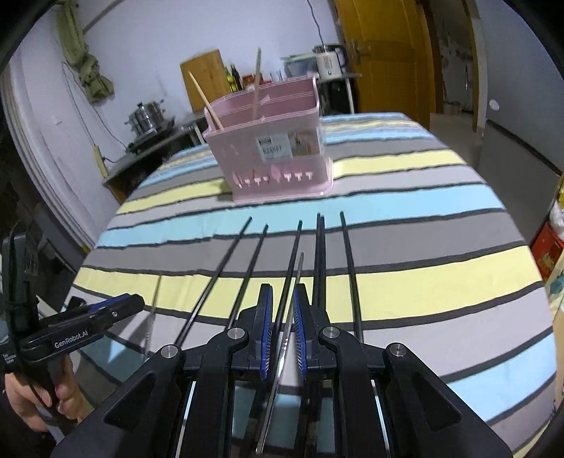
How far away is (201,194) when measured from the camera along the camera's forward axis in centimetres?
35.3

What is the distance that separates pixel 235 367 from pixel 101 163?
1582 millimetres

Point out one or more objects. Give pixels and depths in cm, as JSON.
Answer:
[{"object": "pink utensil basket", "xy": [271, 151], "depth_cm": 24.2}, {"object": "silver metal chopstick", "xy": [283, 348], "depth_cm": 15.0}, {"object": "striped tablecloth", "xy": [423, 246], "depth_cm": 17.1}]

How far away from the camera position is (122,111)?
115.0cm

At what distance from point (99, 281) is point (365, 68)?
69.56 inches

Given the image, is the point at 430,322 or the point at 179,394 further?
the point at 430,322

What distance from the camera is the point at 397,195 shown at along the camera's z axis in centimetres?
22.3

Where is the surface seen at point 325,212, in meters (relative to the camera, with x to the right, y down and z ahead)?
(0.050, -0.027, 0.239)

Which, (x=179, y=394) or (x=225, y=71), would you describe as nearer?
(x=179, y=394)

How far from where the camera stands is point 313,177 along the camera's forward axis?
0.26 m

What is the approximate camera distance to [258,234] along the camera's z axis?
0.799ft

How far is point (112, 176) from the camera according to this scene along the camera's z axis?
1.07 metres

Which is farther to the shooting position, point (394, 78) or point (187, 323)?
point (394, 78)

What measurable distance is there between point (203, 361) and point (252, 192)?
0.25 meters

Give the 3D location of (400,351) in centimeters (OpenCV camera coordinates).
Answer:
(4.5, 4.3, 6.3)

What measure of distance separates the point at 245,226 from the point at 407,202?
0.19 m

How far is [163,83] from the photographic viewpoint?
45.37 inches

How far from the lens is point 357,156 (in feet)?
1.01
